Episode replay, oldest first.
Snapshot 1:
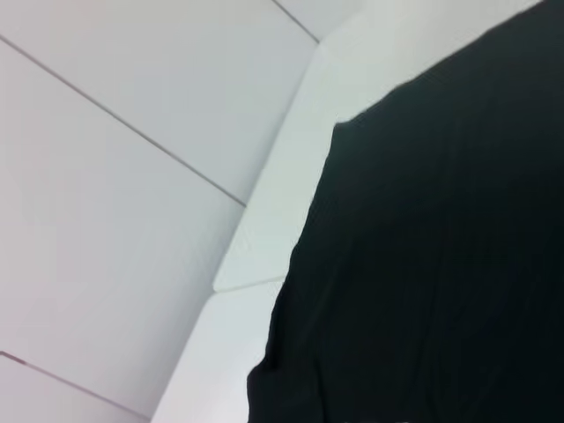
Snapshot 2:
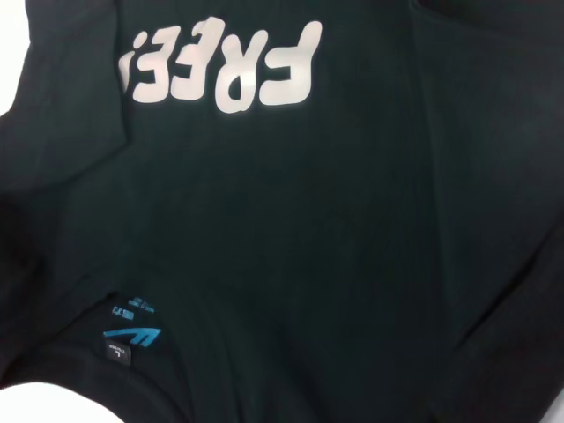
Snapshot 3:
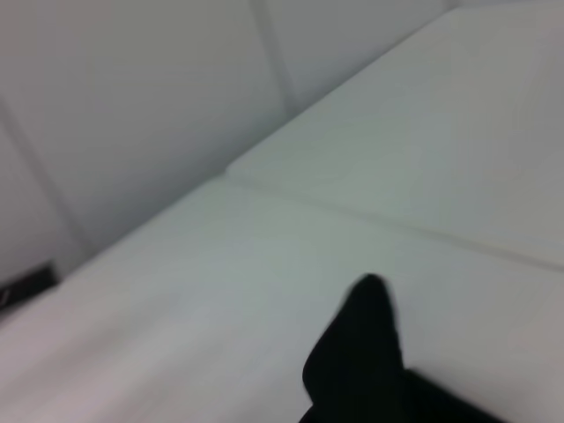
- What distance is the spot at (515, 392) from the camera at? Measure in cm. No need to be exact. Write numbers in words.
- thirty-four centimetres
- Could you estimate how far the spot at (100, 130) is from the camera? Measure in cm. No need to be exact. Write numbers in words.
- seventy-seven centimetres
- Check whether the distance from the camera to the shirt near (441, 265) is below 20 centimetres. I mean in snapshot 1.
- nope
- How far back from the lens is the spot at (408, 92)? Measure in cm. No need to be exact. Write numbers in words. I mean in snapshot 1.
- sixty-eight centimetres
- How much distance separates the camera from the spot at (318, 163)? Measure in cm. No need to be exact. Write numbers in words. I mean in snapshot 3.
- seventy-one centimetres
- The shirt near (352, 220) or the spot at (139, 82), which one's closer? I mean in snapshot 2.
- the shirt near (352, 220)
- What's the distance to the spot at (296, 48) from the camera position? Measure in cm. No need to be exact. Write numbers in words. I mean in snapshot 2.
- twenty-nine centimetres
